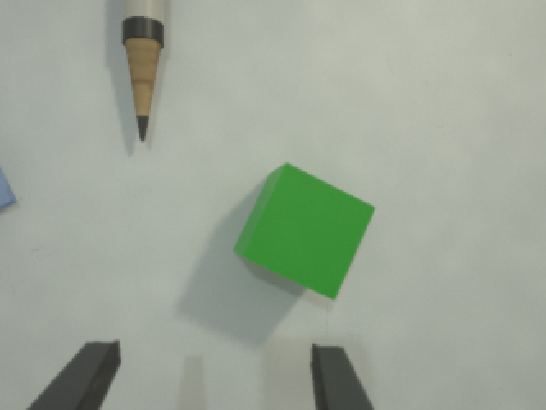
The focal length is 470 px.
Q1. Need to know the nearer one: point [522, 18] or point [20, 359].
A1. point [20, 359]

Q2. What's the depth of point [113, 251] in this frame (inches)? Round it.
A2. 7

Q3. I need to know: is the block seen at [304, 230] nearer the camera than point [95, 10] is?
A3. yep

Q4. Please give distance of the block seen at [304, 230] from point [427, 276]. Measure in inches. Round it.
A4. 3

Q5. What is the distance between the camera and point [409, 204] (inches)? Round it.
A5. 8

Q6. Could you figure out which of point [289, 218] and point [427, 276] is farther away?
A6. point [427, 276]

